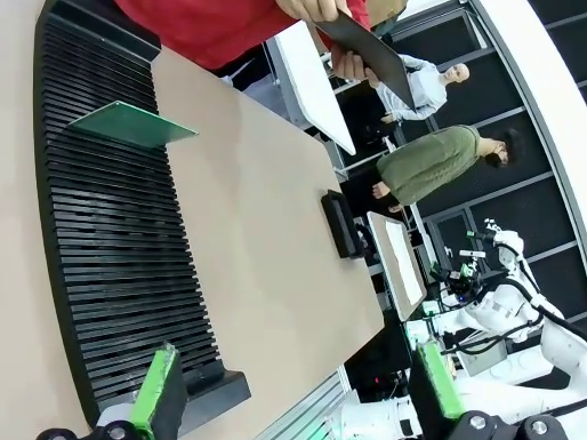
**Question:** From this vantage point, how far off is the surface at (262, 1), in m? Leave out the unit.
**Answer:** 0.7

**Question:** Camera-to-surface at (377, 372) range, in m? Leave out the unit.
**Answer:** 2.0

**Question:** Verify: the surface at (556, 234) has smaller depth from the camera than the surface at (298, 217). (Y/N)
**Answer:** N

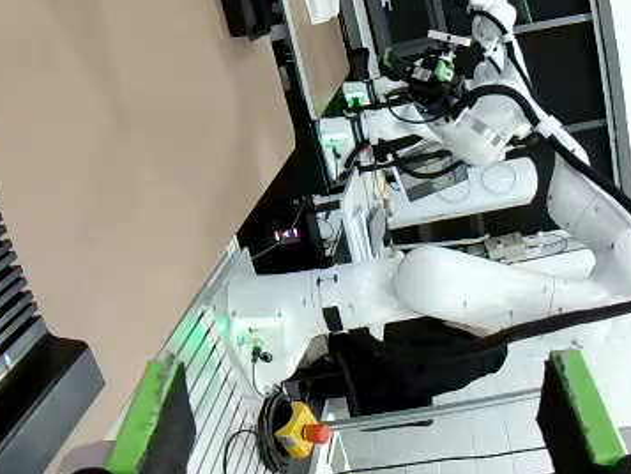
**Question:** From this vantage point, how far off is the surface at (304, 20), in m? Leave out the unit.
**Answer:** 2.1

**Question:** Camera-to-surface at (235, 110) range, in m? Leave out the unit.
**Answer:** 0.8

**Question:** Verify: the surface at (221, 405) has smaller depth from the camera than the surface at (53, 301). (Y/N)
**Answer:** N

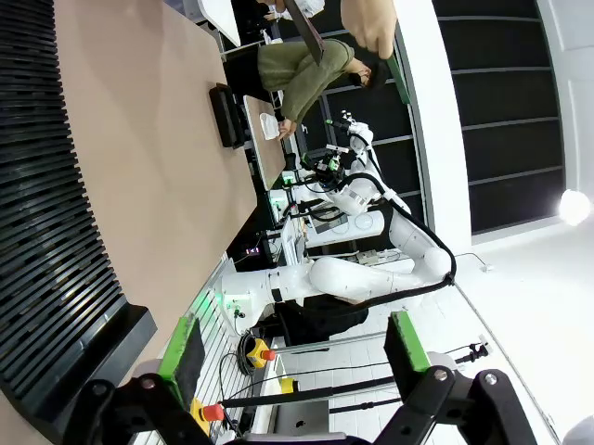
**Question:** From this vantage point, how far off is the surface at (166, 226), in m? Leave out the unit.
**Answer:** 0.5

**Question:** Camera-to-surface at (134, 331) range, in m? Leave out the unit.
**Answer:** 0.3

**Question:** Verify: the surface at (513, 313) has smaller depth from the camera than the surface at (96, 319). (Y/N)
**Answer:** N

